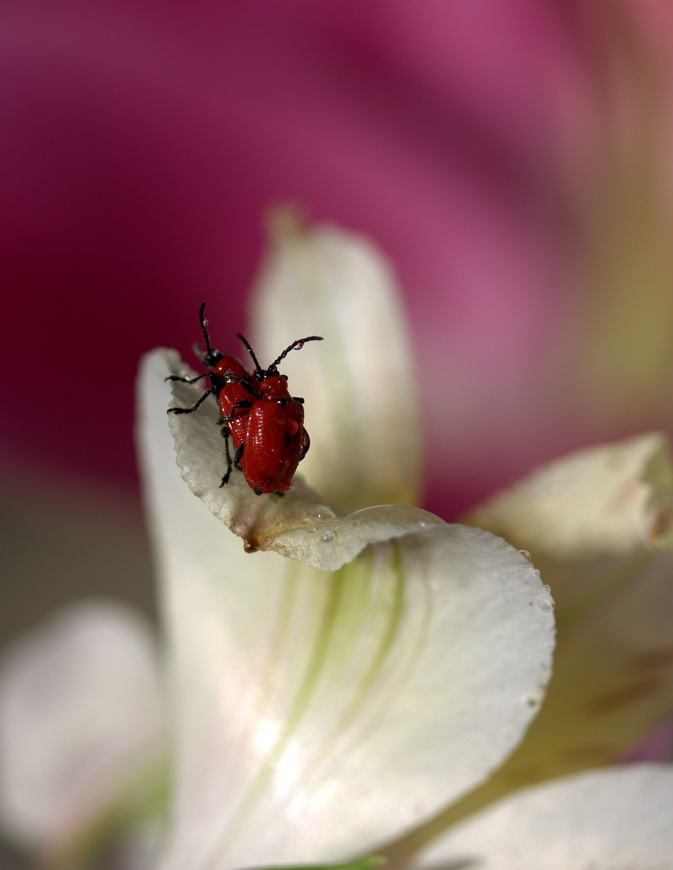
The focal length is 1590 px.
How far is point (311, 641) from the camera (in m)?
0.11
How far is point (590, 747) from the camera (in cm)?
11.3
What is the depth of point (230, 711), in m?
0.11
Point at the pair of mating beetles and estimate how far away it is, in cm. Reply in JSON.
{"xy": [255, 415], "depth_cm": 9.3}
